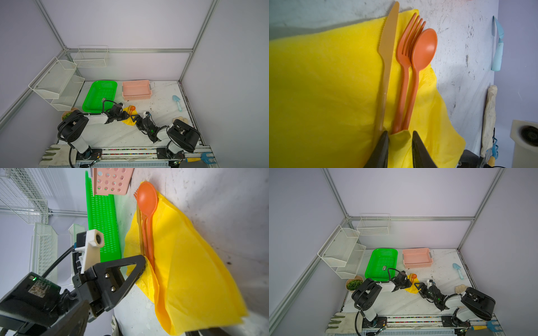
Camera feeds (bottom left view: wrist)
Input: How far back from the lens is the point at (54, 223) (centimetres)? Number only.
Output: 65.7
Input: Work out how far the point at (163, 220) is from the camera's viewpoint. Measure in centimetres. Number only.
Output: 12.4
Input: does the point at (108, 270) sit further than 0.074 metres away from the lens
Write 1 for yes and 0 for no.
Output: 1
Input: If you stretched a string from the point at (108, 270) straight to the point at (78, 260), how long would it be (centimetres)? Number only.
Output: 7.9
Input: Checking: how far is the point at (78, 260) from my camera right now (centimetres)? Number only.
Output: 18.8
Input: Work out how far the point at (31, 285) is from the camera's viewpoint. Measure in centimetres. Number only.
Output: 13.7
